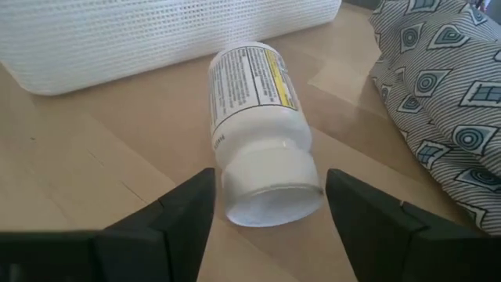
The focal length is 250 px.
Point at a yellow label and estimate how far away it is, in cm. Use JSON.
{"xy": [270, 55], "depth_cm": 14.0}
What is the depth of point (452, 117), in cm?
13.3
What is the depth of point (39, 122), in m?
0.173
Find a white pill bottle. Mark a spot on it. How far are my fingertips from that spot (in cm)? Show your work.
Where the fingertips would meet: at (274, 185), depth ≈ 10.9 cm
White pill bottle: at (260, 128), depth ≈ 10.6 cm
Forward = object depth − fingertip depth = 10.6 − 10.9 = -0.3 cm
Right of the fingertips ≈ -0.6 cm
Down from the fingertips ≈ -2.4 cm
Total distance = √(forward² + right² + down²) = √((-0.3)² + (-0.6)² + (-2.4)²) = 2.5 cm
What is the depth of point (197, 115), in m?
0.186
